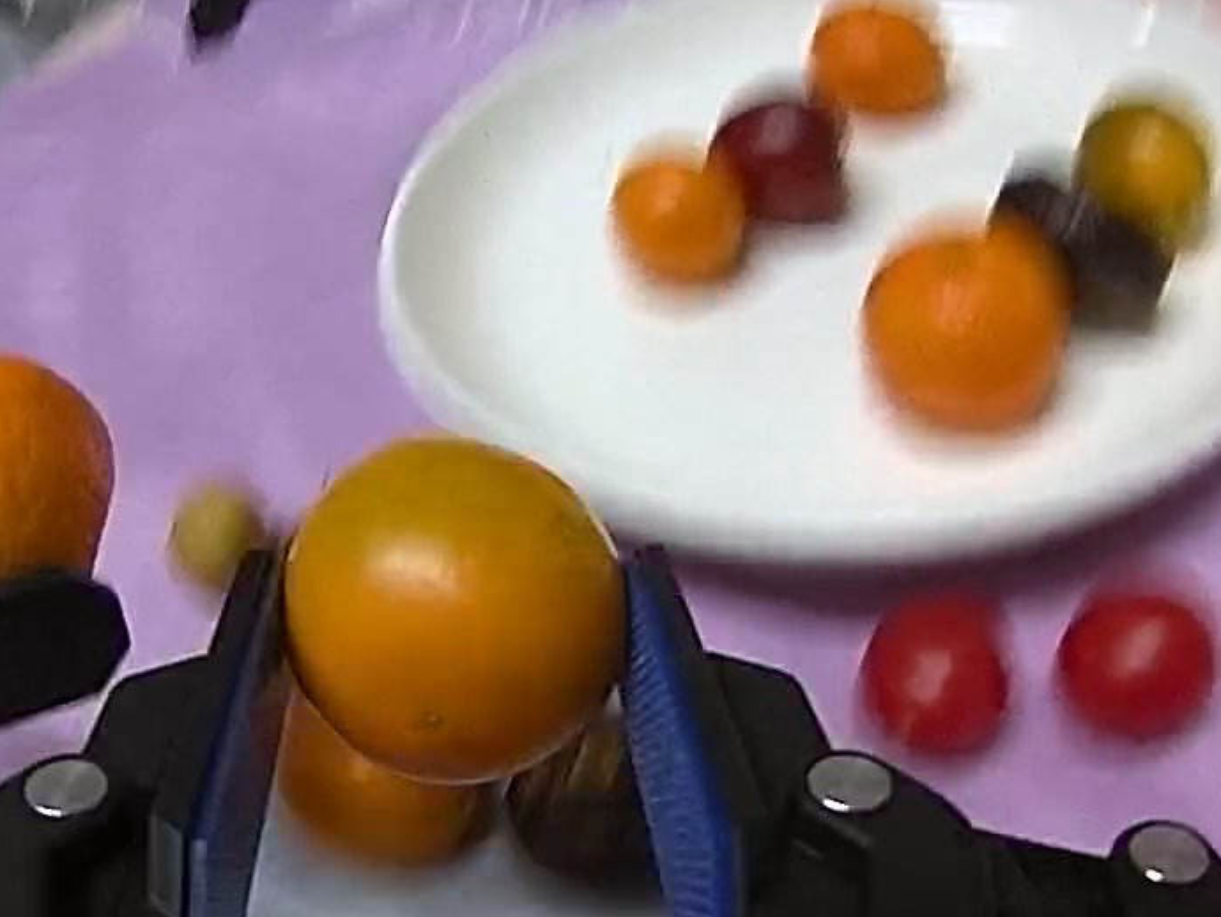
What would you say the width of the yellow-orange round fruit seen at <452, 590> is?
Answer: I'd say 38 mm.
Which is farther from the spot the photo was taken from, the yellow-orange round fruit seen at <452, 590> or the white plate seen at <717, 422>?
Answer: The white plate is the more distant one.
